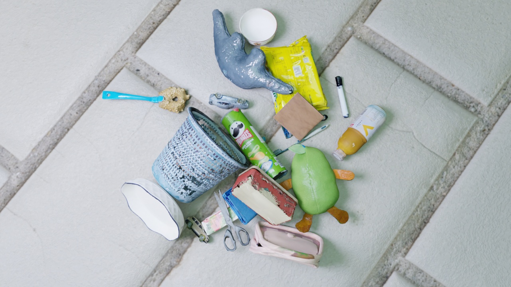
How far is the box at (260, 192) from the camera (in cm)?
96.9
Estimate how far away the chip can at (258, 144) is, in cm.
103.7
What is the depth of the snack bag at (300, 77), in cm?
108.8
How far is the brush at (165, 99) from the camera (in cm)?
108.7
